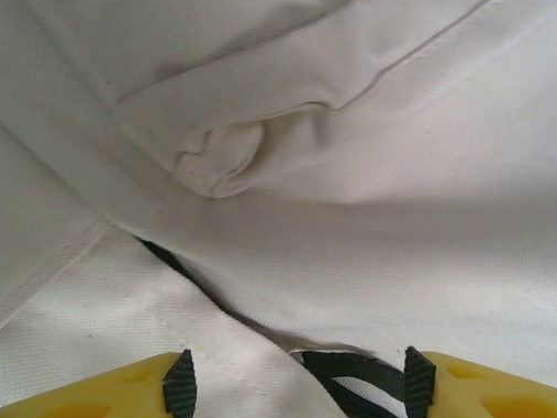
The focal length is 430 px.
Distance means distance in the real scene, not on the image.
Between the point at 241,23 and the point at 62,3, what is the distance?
0.043m

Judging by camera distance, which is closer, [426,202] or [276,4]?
[276,4]

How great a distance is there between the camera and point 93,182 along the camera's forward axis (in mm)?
114

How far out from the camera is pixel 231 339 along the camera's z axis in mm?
132

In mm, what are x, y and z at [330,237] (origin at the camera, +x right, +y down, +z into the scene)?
(16, 9, 137)

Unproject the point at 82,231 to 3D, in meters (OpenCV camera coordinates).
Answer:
(-0.053, 0.006, 0.118)

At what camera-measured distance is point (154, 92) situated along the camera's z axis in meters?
0.110

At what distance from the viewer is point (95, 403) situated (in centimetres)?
7.2

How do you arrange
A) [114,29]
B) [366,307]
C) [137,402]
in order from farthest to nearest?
[366,307], [114,29], [137,402]

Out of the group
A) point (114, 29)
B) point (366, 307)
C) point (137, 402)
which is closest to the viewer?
point (137, 402)

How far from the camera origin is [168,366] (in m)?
0.083

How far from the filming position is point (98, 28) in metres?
0.107

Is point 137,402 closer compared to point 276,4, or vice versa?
point 137,402

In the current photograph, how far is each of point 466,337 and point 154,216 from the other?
0.128 metres

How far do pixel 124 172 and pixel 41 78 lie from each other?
30mm

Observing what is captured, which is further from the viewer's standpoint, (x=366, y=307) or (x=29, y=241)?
(x=366, y=307)

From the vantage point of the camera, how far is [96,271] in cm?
11.8

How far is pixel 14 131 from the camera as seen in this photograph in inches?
4.39

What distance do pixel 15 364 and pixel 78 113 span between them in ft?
0.217

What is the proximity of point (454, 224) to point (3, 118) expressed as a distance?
0.145 meters

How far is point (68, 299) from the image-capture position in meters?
0.115

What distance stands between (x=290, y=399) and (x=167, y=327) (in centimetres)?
4.5

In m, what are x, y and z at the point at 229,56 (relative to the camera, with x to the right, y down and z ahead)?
(-0.012, -0.038, 0.110)
